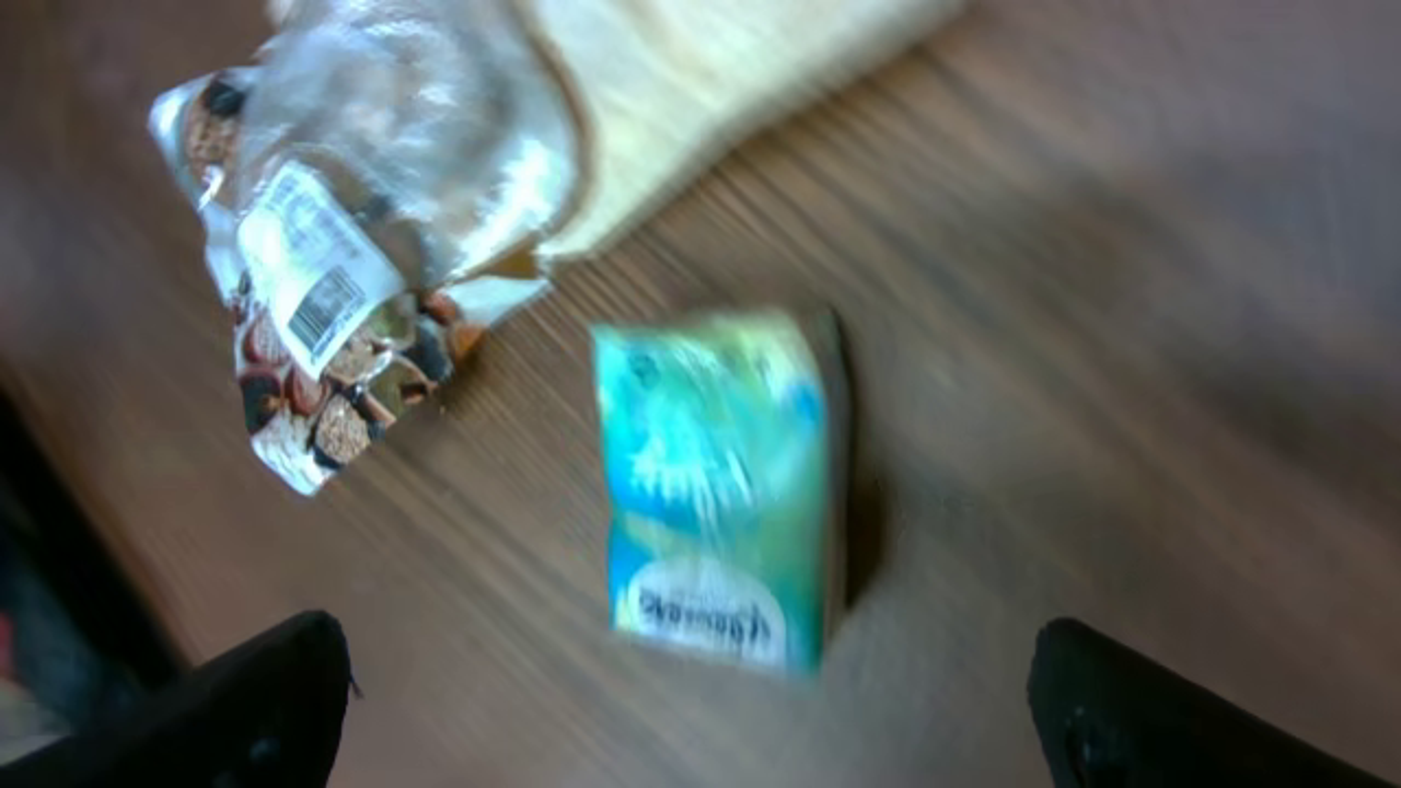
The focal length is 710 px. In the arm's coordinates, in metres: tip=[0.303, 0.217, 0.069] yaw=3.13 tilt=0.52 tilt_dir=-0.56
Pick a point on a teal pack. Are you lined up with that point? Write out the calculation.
Teal pack: pixel (716, 412)
Going straight down, the gripper lands at: (806, 533)
Error right in the picture ≈ -0.018 m
Error up in the picture ≈ 0.022 m
Picture right, in the arm's axes = (cos(yaw), sin(yaw)) = (cos(3.13), sin(3.13)) = (-1.000, 0.012)
Picture up, in the arm's axes = (-sin(yaw), cos(yaw)) = (-0.012, -1.000)
Move = error right · picture right + error up · picture up = -0.018 · (-1.000, 0.012) + 0.022 · (-0.012, -1.000) = (0.018, -0.022) m
Target = tip + move = (0.303, 0.217) + (0.018, -0.022) = (0.321, 0.195) m
Distance to move = √(0.018² + (-0.022)²) = 0.028 m
Lined up (within 0.02 m)? 0.028 ≥ 0.02, so no
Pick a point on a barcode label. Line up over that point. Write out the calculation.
Barcode label: pixel (322, 272)
Going straight down, the gripper lands at: (806, 533)
Error right in the picture ≈ -0.137 m
Error up in the picture ≈ 0.049 m
Picture right, in the arm's axes = (cos(yaw), sin(yaw)) = (cos(3.13), sin(3.13)) = (-1.000, 0.012)
Picture up, in the arm's axes = (-sin(yaw), cos(yaw)) = (-0.012, -1.000)
Move = error right · picture right + error up · picture up = -0.137 · (-1.000, 0.012) + 0.049 · (-0.012, -1.000) = (0.136, -0.051) m
Target = tip + move = (0.303, 0.217) + (0.136, -0.051) = (0.439, 0.166) m
Distance to move = √(0.136² + (-0.051)²) = 0.145 m
Lined up to begin with (within 0.02 m)? 0.145 ≥ 0.02, so no
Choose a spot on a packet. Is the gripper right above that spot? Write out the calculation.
Packet: pixel (373, 156)
Going straight down, the gripper lands at: (806, 533)
Error right in the picture ≈ -0.126 m
Error up in the picture ≈ 0.081 m
Picture right, in the arm's axes = (cos(yaw), sin(yaw)) = (cos(3.13), sin(3.13)) = (-1.000, 0.012)
Picture up, in the arm's axes = (-sin(yaw), cos(yaw)) = (-0.012, -1.000)
Move = error right · picture right + error up · picture up = -0.126 · (-1.000, 0.012) + 0.081 · (-0.012, -1.000) = (0.125, -0.083) m
Target = tip + move = (0.303, 0.217) + (0.125, -0.083) = (0.428, 0.134) m
Distance to move = √(0.125² + (-0.083)²) = 0.150 m
Lined up (within 0.02 m)? 0.150 ≥ 0.02, so no
